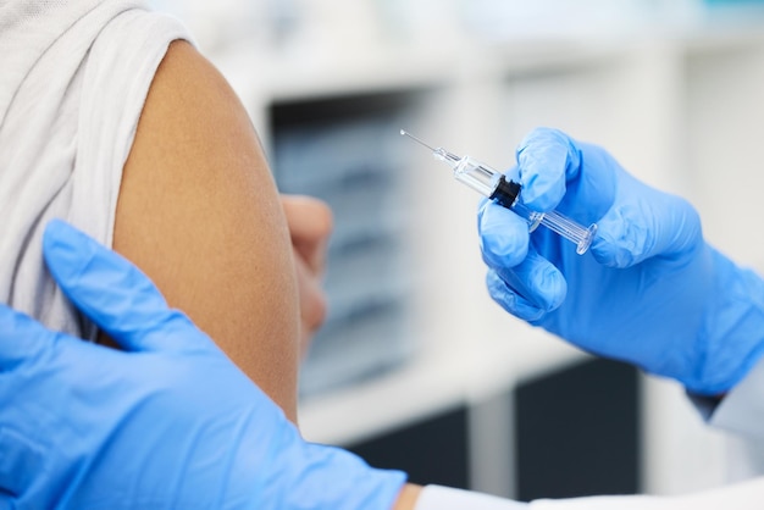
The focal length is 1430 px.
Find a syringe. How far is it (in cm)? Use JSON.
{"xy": [510, 195], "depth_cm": 58.3}
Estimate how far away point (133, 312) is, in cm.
52.2
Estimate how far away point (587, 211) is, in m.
0.644
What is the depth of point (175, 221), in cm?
54.2
